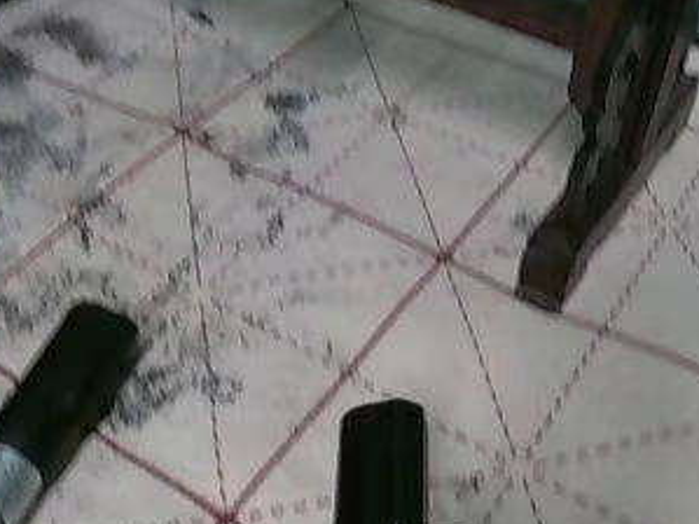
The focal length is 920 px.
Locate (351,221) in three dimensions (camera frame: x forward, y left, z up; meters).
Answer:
(0.275, -0.001, 0.012)

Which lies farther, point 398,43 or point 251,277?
point 398,43

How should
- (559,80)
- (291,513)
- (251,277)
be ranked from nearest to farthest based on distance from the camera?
1. (291,513)
2. (251,277)
3. (559,80)

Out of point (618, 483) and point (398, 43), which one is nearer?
point (618, 483)

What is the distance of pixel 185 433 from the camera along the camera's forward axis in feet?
0.735

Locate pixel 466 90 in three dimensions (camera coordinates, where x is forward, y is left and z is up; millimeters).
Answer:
(320, -40, 59)

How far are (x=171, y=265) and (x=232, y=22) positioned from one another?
0.128 m

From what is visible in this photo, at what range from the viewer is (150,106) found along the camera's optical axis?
0.314 m

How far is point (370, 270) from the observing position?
261mm

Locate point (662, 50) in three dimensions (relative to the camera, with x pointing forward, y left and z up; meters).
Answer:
(0.229, -0.077, 0.052)

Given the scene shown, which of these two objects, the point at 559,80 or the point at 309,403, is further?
the point at 559,80

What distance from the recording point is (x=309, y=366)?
238mm

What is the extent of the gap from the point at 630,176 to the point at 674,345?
48mm

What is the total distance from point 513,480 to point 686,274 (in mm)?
86

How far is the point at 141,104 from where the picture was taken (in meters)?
0.315

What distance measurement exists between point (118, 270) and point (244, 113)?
79 millimetres

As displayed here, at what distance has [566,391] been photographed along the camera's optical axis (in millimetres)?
232

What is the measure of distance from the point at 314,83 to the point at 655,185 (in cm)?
12.0

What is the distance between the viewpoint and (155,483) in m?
0.215

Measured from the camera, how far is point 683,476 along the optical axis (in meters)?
0.215

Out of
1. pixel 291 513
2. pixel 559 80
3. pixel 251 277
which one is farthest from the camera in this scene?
pixel 559 80

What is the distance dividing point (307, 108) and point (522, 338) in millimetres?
116

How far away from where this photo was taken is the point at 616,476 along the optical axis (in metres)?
0.215
